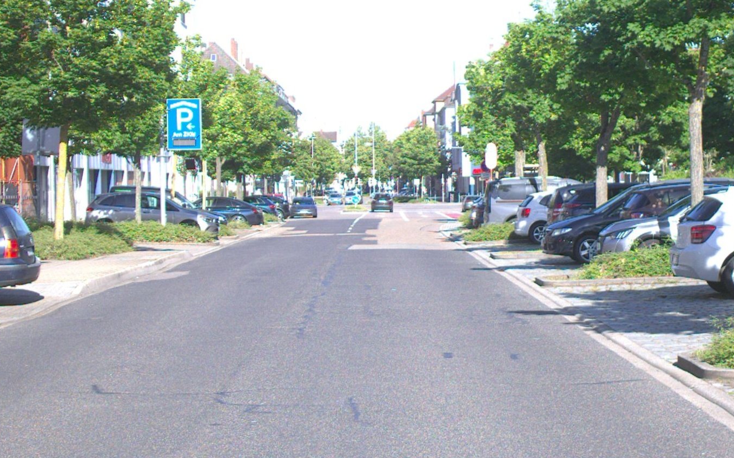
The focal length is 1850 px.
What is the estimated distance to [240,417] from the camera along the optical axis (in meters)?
12.2

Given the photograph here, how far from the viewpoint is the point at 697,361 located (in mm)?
15373

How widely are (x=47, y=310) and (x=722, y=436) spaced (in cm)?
1502

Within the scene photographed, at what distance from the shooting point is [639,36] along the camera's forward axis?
29.1 meters

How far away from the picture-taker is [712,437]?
36.5 ft

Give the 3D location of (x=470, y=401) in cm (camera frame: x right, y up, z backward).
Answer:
(72, -120, -1295)

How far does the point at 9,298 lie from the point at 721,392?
15063 mm

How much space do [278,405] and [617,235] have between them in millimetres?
19451

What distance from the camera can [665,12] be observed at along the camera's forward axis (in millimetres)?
28378

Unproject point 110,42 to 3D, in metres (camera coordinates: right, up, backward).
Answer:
(-5.52, 3.97, -39.97)

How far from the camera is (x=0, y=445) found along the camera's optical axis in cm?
1112

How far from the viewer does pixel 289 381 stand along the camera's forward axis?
1456cm

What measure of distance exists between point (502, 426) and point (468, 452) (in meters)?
1.25

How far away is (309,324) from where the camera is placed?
66.4ft

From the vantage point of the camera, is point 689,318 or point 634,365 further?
point 689,318

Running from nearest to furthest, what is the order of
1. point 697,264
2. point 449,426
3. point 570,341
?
1. point 449,426
2. point 570,341
3. point 697,264

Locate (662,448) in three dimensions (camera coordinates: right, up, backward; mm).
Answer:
(1695, -1252, -10595)

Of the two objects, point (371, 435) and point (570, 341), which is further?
point (570, 341)

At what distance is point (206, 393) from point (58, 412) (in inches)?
56.1

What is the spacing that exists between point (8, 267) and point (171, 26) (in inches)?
621

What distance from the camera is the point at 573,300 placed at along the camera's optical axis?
24.1 m

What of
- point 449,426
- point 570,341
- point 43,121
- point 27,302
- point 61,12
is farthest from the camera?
point 43,121

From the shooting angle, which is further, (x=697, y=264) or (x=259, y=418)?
(x=697, y=264)
